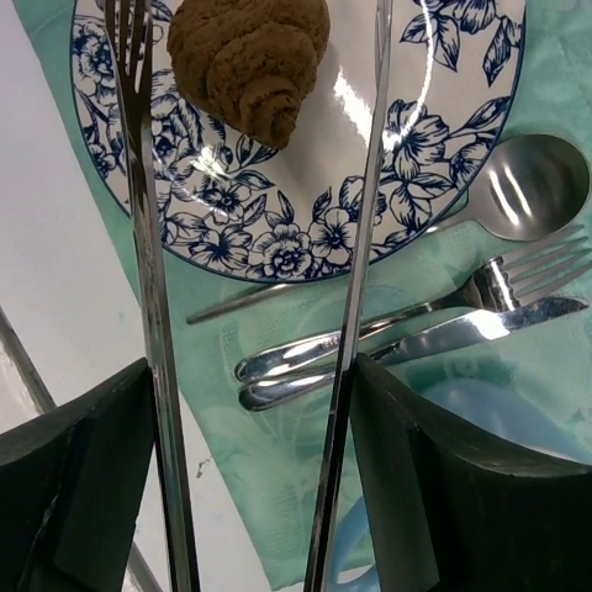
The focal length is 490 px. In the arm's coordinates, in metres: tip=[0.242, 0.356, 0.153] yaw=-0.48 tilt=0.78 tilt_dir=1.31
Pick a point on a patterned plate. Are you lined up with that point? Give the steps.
Patterned plate: pixel (417, 136)
Spot straight below the gripper: (308, 310)
Offset right in the picture ~ 0.054 m
Offset up in the picture ~ 0.085 m
Picture right, in the arm's axes = (cos(yaw), sin(yaw)) = (cos(-0.48), sin(-0.48)) = (0.887, -0.462)
Picture up, in the arm's axes = (-sin(yaw), cos(yaw)) = (0.462, 0.887)
Move = offset right * picture right + offset up * picture up = 0.054 * (0.887, -0.462) + 0.085 * (0.462, 0.887) = (0.087, 0.050) m
New position = tip + move = (0.242, 0.356) + (0.087, 0.050) = (0.329, 0.406) m
Length of the move = sqrt(0.087**2 + 0.050**2) = 0.100 m
Lined up (within 0.02 m)? 0.100 >= 0.02, so no
